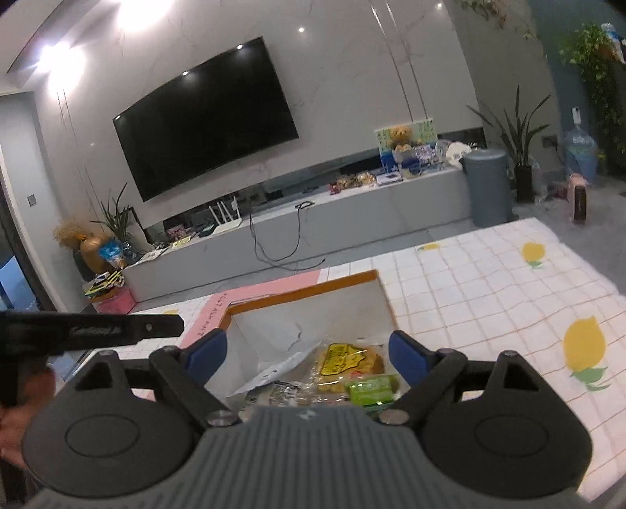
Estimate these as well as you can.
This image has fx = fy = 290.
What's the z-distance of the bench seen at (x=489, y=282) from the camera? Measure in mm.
About 416 mm.
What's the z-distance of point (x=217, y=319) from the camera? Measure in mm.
About 593 mm.
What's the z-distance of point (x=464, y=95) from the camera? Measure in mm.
About 1424 mm.
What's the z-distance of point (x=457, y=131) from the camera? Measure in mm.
About 1539 mm.
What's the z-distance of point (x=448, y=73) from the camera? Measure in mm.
About 1377 mm.
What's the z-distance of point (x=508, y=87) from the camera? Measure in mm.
About 1331 mm.
